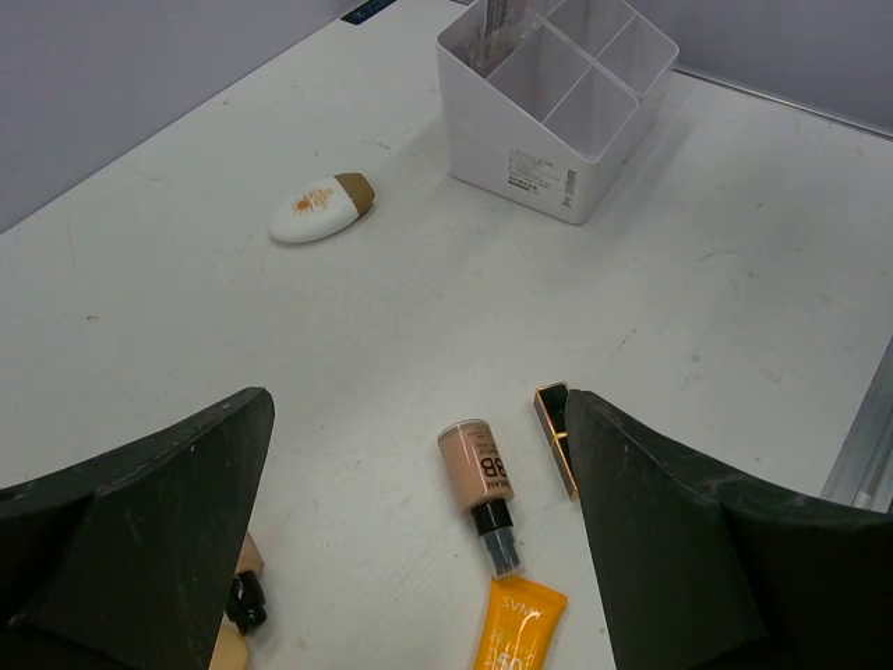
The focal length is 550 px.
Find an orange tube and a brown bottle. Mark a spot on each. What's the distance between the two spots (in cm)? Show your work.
Orange tube: pixel (525, 610), depth ≈ 31.1 cm
Brown bottle: pixel (482, 487), depth ≈ 33.0 cm
Difference across the image ≈ 6.9 cm
Depth difference = 33.0 − 31.1 = 1.9 cm
Distance = √(difference across the image² + depth difference²) = √(6.9² + 1.9²) = 7.2 cm
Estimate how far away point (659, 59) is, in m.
0.510
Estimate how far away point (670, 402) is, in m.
0.389
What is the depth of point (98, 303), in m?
0.477
